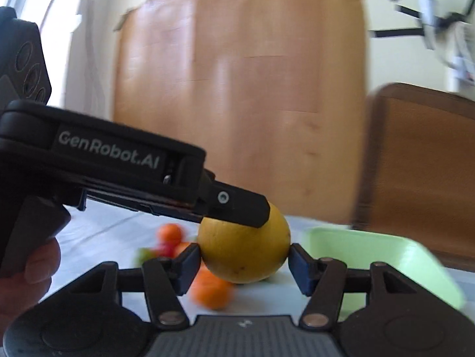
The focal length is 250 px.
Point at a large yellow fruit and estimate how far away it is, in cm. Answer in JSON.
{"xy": [238, 254], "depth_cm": 11.4}
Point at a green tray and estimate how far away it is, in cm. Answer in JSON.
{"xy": [359, 249], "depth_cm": 30.4}
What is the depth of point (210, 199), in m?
0.098
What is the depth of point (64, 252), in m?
0.267
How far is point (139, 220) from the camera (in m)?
0.398
